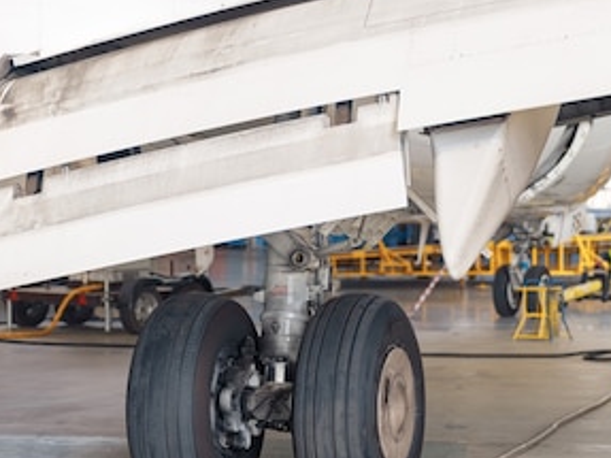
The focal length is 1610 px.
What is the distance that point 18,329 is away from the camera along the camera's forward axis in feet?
54.7

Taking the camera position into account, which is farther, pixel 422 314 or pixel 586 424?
pixel 422 314

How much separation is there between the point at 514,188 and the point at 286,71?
878 mm

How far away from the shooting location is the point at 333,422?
6.52m

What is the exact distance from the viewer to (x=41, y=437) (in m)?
8.96

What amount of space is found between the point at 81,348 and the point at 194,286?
205cm

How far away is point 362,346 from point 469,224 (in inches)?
64.3

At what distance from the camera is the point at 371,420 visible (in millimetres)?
6546

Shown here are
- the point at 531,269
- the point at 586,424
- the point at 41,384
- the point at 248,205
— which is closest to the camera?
the point at 248,205

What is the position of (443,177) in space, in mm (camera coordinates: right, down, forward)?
(449, -166, 5251)

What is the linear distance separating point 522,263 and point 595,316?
1677 mm

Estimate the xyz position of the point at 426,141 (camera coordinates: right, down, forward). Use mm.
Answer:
(542, -390, 7225)

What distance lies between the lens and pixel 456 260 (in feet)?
17.0

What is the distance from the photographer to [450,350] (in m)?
14.1

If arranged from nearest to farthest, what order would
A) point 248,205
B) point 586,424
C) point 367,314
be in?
point 248,205
point 367,314
point 586,424

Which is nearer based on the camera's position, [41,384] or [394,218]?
[394,218]

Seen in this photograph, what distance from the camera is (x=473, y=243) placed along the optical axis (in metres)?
5.18

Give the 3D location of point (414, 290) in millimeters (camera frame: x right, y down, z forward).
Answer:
(1526, 868, 22726)

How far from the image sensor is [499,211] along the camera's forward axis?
17.5 feet

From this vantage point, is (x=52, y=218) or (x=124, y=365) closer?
(x=52, y=218)

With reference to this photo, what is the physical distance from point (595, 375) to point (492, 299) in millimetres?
7460

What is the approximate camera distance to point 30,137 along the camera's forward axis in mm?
5306

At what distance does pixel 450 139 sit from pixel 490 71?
0.45 meters
